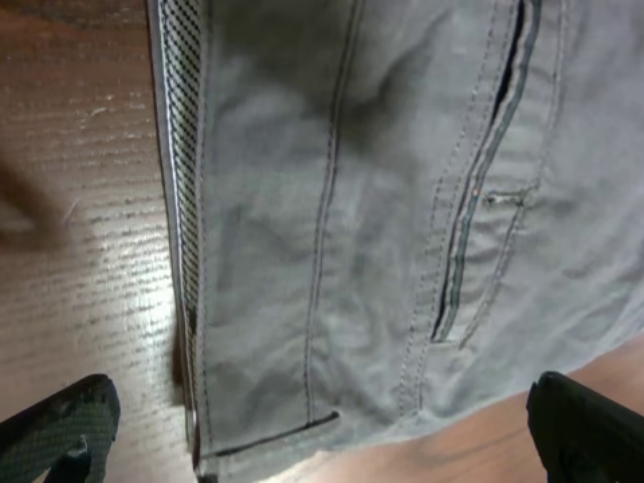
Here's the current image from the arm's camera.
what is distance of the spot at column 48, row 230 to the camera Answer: Approx. 11 cm
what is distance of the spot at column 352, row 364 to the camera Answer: Approx. 16 cm
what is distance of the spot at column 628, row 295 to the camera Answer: Approx. 25 cm
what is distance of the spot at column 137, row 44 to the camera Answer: Approx. 10 cm
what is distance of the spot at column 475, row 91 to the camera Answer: Approx. 14 cm
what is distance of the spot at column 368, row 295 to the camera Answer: Approx. 15 cm
